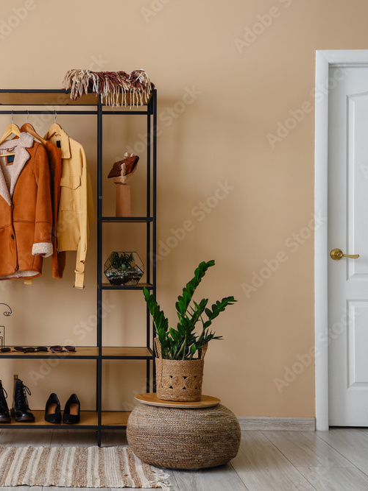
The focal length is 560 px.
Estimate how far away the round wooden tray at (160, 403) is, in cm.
239.8
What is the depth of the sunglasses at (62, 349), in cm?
281.2
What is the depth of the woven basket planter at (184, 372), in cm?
242.4
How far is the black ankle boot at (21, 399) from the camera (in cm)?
279.1
